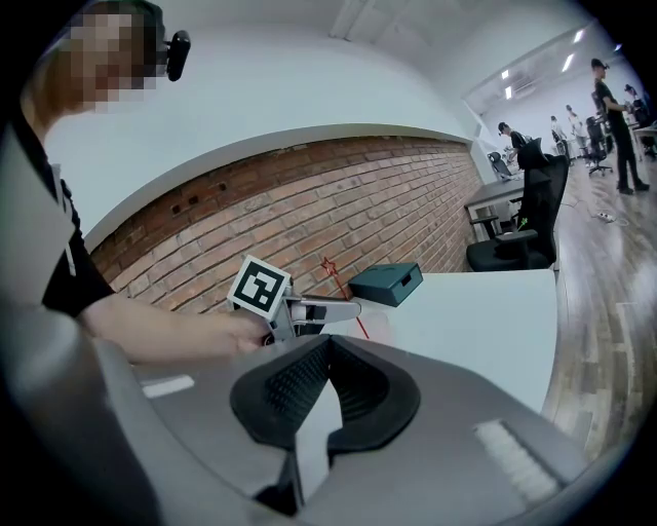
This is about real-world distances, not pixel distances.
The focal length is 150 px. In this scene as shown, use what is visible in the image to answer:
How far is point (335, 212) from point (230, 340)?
22.82 inches

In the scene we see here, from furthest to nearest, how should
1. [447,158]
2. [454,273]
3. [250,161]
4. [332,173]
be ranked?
[447,158], [332,173], [250,161], [454,273]

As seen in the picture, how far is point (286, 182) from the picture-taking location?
1.869 feet

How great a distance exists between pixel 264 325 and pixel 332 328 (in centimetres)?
34.5

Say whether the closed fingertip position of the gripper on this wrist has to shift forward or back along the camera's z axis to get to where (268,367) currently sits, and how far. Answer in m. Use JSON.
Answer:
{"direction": "back", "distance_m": 0.043}

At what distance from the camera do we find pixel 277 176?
1.827ft

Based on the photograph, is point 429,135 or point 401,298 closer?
point 401,298

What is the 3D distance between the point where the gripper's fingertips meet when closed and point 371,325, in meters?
0.186

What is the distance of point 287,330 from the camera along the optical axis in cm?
18.8

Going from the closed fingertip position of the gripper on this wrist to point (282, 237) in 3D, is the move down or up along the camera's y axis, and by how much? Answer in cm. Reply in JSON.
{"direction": "up", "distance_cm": 13.4}

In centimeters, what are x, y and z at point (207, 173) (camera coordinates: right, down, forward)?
(-46.7, -33.0, 45.2)

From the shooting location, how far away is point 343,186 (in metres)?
0.665

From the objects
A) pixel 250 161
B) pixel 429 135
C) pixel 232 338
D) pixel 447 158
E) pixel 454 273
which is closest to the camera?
pixel 232 338

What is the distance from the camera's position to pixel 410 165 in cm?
87.6

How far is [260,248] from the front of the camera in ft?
1.703

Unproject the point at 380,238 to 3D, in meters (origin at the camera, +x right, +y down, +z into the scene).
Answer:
(0.237, -0.101, 0.718)

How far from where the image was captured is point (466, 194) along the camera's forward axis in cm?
123.2

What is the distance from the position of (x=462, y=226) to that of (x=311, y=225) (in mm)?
1328

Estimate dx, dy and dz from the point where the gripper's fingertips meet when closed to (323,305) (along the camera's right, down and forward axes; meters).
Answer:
(-0.003, 0.015, 0.117)

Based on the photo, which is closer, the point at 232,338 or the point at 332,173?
the point at 232,338

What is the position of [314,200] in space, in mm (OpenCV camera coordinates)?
(-66, -242, 608)

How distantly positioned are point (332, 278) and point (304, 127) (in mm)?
591

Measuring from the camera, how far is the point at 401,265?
50.5 centimetres

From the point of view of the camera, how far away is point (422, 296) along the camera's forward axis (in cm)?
39.9

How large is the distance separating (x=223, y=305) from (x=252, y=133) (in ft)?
1.928

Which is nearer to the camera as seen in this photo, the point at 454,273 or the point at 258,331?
the point at 258,331

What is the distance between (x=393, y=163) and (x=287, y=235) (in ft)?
2.533
